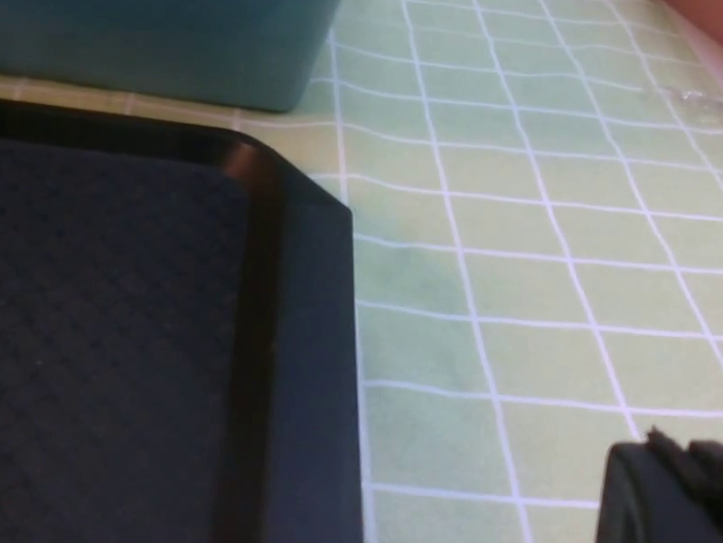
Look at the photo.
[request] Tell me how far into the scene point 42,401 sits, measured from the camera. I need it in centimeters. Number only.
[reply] 25.2
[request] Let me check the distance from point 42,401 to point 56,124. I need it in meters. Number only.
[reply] 0.134
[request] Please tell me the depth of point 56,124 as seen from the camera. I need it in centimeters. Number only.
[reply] 33.8
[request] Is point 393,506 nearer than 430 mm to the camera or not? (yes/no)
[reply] Yes
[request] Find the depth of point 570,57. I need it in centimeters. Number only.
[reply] 47.4
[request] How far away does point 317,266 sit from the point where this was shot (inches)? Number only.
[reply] 11.2
